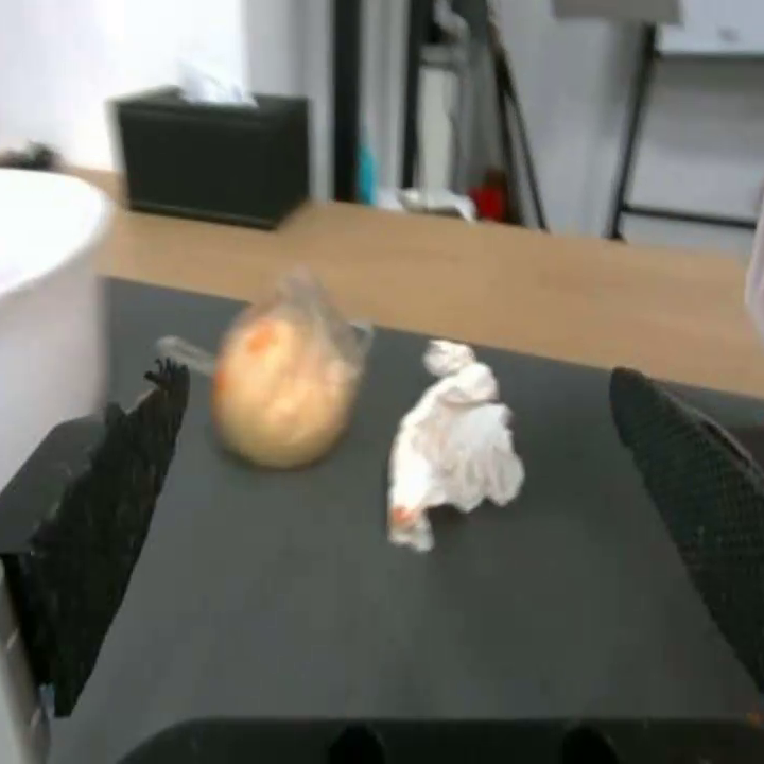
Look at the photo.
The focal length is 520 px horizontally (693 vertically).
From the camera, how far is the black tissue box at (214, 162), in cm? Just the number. 60.8
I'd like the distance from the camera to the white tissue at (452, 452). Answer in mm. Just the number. 274
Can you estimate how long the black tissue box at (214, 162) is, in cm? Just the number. 22.6
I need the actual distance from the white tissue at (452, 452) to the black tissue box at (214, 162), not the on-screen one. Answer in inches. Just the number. 18.0
